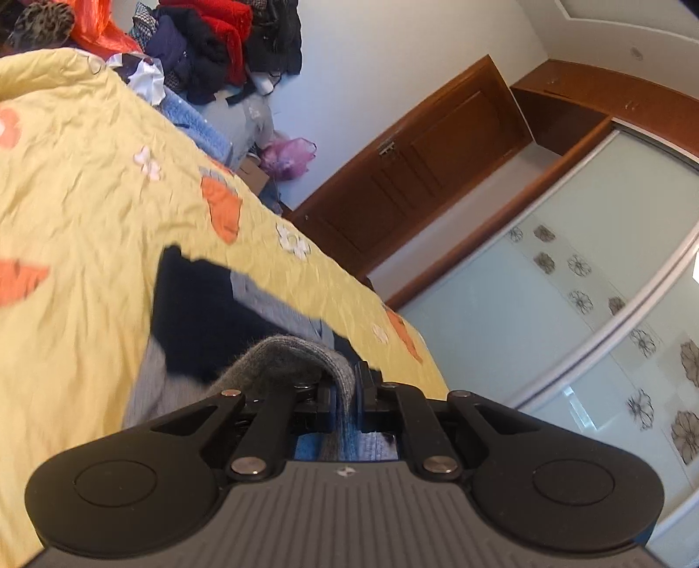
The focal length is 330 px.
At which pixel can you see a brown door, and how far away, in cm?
[415, 174], 241.6 cm

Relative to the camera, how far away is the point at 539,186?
1.403 meters

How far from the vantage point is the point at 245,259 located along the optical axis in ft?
1.580

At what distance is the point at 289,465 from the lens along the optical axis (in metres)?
0.060

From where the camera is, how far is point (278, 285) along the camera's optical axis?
52.0cm

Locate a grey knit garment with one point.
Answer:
(283, 362)

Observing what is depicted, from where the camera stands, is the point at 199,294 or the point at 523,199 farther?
the point at 523,199

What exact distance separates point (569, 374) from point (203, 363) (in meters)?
1.161

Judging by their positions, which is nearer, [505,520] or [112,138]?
[505,520]

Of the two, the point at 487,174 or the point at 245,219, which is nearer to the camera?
the point at 245,219

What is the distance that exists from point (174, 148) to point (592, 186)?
1715 mm

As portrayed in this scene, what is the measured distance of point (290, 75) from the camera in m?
1.818

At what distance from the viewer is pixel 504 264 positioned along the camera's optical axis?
1402mm

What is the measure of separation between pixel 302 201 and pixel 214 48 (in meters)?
1.448

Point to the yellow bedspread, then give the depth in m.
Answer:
(87, 174), 0.273 m

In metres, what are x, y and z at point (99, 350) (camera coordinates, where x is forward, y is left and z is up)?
(0.203, 0.195, -0.047)

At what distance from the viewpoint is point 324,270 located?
71.1 cm

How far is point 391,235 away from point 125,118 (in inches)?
97.84

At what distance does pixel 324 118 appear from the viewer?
81.32 inches

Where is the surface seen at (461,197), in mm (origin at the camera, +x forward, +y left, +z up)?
(2634, -1006, 813)
